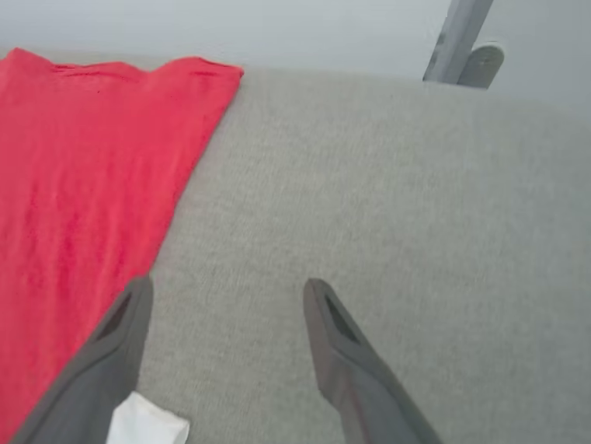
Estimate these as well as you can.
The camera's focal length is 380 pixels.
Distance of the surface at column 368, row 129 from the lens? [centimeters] 31.6 cm
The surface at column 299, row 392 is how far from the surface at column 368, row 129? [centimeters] 20.0 cm
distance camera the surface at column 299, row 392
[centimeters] 22.7 cm
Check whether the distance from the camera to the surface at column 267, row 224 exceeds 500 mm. nope
